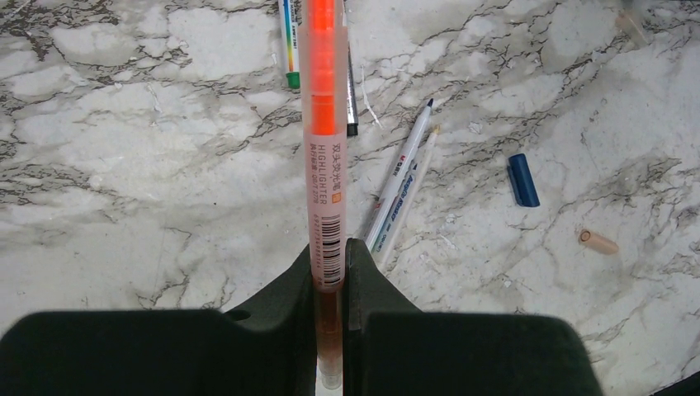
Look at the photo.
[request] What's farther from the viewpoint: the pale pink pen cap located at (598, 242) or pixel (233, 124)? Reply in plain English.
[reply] The pale pink pen cap located at (598, 242) is the farther one.
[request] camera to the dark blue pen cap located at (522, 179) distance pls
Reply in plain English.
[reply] 10.4 in from the camera.
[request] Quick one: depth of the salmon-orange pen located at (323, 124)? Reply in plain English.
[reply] It's about 3.0 in away.
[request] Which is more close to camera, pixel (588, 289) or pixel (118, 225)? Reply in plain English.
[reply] Pixel (118, 225) is closer to the camera.
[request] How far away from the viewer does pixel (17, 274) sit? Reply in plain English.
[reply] Close to 7.8 in.
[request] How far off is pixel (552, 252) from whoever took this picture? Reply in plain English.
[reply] Close to 11.3 in.
